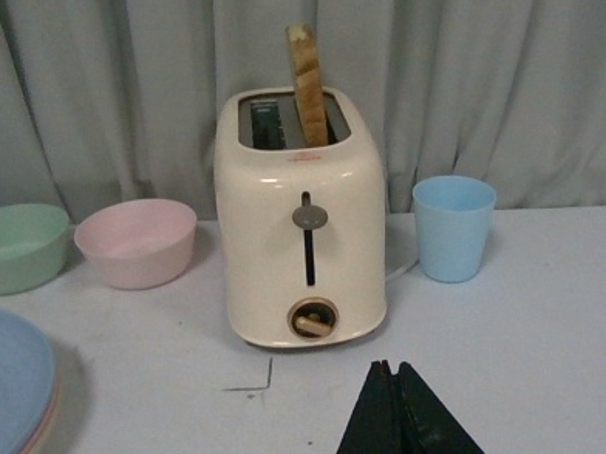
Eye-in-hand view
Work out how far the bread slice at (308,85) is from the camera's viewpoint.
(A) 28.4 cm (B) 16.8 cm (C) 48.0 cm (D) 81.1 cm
C

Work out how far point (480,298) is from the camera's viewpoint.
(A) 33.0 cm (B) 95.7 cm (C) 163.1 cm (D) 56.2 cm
D

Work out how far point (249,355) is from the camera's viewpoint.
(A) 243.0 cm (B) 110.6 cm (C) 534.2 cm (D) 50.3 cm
D

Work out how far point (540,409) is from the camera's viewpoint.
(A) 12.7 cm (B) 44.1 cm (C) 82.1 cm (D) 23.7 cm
B

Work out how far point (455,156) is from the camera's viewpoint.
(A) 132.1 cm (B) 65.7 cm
B

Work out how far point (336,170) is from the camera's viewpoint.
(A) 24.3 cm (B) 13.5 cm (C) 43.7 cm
C

